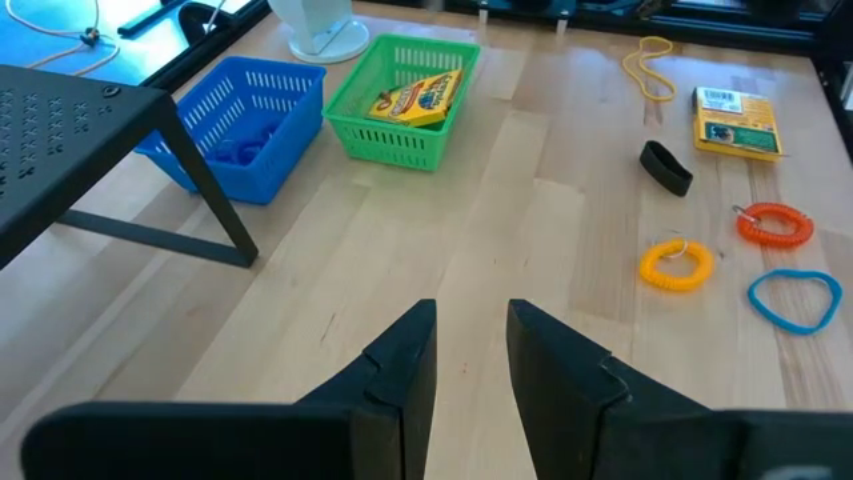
Q1. Which way should the gripper move sideways to bump into the orange coil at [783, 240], left or right, from the camera's view?
A1. right

Q2. If the image gets a direction arrow showing which way the orange coil must move to reach the gripper, does it point right or left?
A2. left

